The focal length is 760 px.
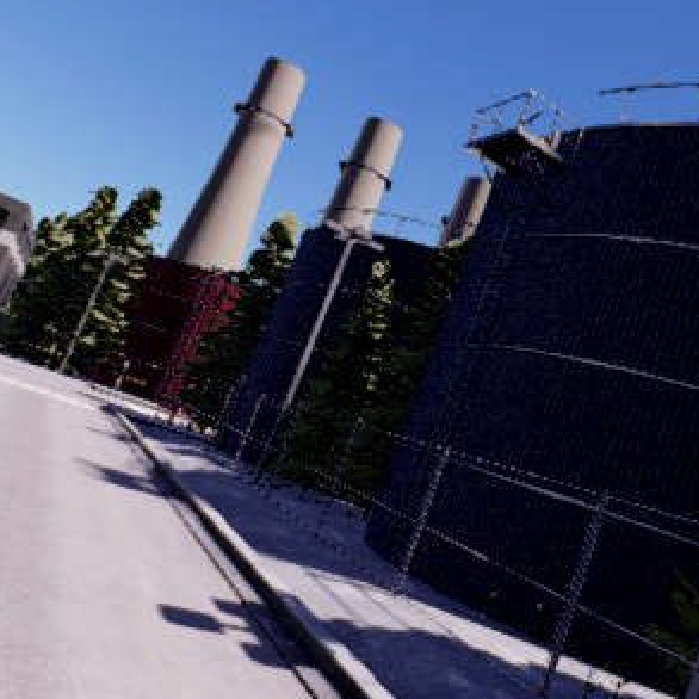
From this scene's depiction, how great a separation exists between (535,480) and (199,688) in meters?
10.5

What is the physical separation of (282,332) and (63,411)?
34.4 ft

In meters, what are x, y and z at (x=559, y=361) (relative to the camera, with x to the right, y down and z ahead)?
(4.95, 0.28, 17.26)

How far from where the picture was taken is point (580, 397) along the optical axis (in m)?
16.6

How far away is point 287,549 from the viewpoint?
57.5 ft

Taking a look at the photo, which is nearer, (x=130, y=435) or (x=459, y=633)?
(x=459, y=633)

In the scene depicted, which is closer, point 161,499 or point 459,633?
point 459,633

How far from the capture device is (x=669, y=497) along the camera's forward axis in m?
14.9

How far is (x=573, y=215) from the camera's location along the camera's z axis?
18.5 metres

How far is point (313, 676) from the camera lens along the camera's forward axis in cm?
896

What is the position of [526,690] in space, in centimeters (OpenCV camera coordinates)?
(258, 493, 1069)

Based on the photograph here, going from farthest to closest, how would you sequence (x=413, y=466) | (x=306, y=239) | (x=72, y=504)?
(x=306, y=239) > (x=413, y=466) > (x=72, y=504)

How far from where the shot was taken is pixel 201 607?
10.7 m

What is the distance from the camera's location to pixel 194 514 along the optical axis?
58.5ft

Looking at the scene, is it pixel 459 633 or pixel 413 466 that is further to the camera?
pixel 413 466

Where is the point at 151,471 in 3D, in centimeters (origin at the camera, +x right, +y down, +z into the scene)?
(-538, 346, 2299)

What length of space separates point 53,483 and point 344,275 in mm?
22380

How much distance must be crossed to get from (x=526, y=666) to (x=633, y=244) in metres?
9.67

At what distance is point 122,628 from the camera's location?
892cm

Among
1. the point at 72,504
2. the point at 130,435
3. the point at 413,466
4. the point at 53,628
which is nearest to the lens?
the point at 53,628

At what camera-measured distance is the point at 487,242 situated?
71.4 ft

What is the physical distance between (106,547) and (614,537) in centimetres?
959

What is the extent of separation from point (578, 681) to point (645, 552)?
10.9 feet
